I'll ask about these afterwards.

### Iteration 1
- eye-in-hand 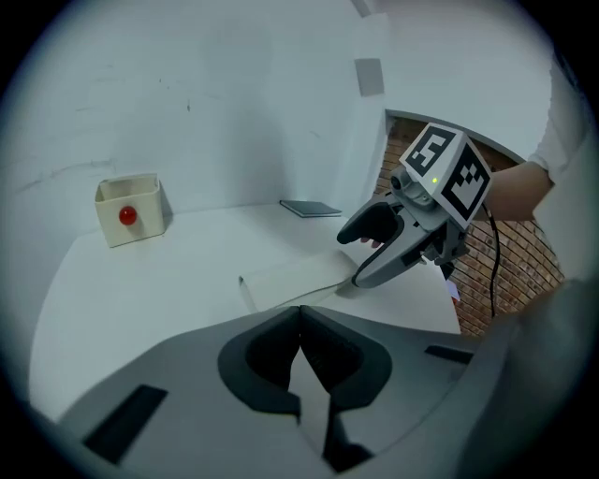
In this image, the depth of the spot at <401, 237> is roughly 4.9 in.
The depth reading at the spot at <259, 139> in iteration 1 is 14.7 in.
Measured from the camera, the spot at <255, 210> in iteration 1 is 16.6 in away.

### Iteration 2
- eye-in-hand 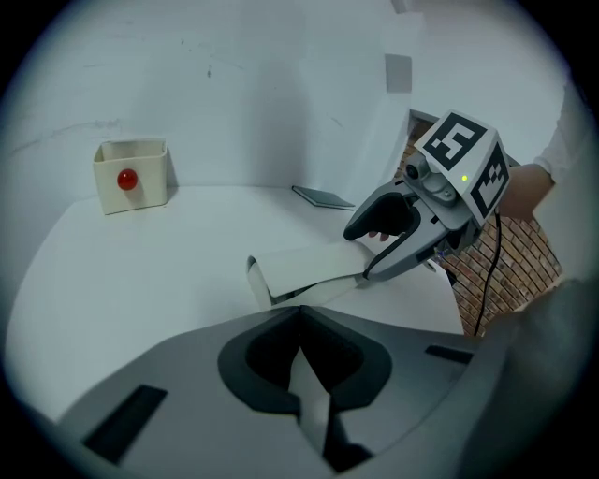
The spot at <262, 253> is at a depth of 7.3 in.
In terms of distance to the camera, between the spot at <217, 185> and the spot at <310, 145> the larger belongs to the spot at <310, 145>.
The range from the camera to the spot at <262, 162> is 14.9 in.
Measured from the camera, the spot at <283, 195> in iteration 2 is 16.6 in away.
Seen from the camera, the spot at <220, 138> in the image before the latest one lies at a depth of 11.4 in.
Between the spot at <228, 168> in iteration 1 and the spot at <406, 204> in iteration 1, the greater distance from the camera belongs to the spot at <228, 168> in iteration 1.
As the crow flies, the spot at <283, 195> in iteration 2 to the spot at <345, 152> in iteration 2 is 17.8 in.
